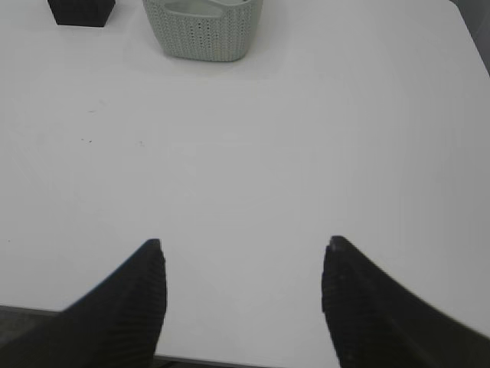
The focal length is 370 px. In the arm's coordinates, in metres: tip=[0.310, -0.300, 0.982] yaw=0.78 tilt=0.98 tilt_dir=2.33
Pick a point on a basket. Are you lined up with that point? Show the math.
Basket: pixel (203, 31)
Spot straight below the gripper: (229, 343)
Error right in the image ≈ -0.035 m
Error up in the image ≈ 0.354 m
Image right, in the arm's axes = (cos(yaw), sin(yaw)) = (cos(0.78), sin(0.78)) = (0.711, 0.703)
Image up, in the arm's axes = (-sin(yaw), cos(yaw)) = (-0.703, 0.711)
Move = error right × image right + error up × image up = -0.035 × (0.711, 0.703) + 0.354 × (-0.703, 0.711) = (-0.274, 0.227) m
Target = tip + move = (0.310, -0.300) + (-0.274, 0.227) = (0.036, -0.073) m
Length of the move = √((-0.274)² + 0.227²) = 0.356 m
Lined up (within 0.02 m)? 0.356 ≥ 0.02, so no
